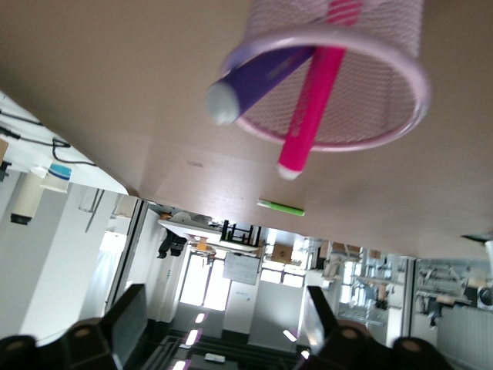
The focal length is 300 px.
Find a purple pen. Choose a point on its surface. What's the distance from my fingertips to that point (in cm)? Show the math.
Where the fingertips would meet: at (228, 294), depth ≈ 16.4 cm
Purple pen: at (259, 79), depth ≈ 11.9 cm
Forward = object depth − fingertip depth = 11.9 − 16.4 = -4.5 cm
Right of the fingertips ≈ 1.5 cm
Down from the fingertips ≈ -10.2 cm
Total distance = √(forward² + right² + down²) = √((-4.5)² + 1.5² + (-10.2)²) = 11.2 cm
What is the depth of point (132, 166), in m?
0.683
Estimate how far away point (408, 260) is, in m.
1.278
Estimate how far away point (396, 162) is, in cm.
38.0
